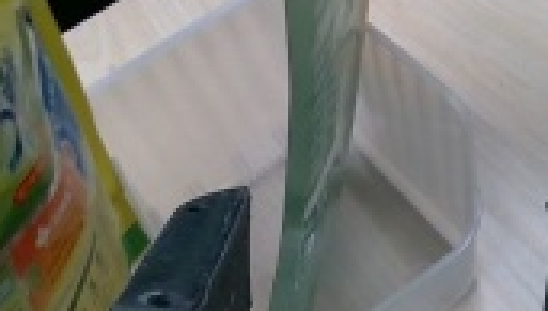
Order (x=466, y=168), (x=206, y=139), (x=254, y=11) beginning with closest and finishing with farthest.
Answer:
1. (x=466, y=168)
2. (x=254, y=11)
3. (x=206, y=139)

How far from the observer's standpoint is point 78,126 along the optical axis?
0.272 m

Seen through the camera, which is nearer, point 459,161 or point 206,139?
point 459,161

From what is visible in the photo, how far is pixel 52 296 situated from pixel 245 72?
146 millimetres

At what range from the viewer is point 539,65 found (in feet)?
1.164

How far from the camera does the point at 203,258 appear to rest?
3.25 inches

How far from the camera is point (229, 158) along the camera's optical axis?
13.99 inches

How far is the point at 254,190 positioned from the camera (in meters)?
0.361

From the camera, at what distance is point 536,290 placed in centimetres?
28.0

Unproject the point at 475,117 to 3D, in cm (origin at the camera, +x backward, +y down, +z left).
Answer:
(-34.8, -1.9, -10.3)

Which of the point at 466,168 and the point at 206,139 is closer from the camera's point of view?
the point at 466,168

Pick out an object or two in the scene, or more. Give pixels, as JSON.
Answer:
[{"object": "green bag", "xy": [322, 46]}]

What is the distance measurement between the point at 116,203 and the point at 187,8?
8.32 inches

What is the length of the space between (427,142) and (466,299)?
69 mm

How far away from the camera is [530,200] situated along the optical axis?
0.307m

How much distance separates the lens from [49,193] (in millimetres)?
223

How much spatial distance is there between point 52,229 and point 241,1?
0.449 feet

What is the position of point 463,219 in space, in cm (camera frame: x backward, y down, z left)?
(-27.9, 2.6, -7.8)
